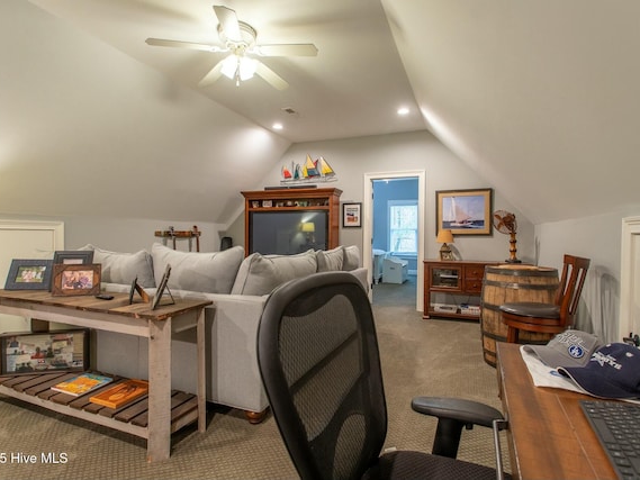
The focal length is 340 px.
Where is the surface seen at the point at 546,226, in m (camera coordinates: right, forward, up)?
(2.41, 3.54, 0.14)

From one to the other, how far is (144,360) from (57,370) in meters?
0.64

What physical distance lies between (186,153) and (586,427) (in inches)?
172

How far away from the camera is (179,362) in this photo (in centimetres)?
198

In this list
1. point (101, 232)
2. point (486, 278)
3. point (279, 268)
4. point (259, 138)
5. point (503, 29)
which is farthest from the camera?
point (259, 138)

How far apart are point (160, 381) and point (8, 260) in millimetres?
2675

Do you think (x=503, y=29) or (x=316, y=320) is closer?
(x=316, y=320)

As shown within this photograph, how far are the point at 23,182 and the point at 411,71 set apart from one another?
3.58 metres

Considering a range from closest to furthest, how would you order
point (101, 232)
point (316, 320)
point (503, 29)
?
point (316, 320)
point (503, 29)
point (101, 232)

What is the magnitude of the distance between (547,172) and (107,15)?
3093 millimetres

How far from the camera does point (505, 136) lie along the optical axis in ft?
7.20

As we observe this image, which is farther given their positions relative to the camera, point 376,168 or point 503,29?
point 376,168

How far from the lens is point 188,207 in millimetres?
5040

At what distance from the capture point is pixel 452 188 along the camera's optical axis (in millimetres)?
4608

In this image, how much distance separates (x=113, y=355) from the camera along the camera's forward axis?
2.20 meters

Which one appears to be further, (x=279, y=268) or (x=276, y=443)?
(x=279, y=268)

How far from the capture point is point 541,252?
3.85m

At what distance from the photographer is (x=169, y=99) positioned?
3.39m

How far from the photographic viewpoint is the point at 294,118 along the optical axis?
435 cm

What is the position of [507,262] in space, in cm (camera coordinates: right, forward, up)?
(216, 382, -26)

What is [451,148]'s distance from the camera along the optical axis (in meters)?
4.42

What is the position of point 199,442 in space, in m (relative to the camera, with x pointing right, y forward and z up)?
(-0.61, 1.73, -1.04)

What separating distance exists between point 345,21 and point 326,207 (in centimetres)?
285
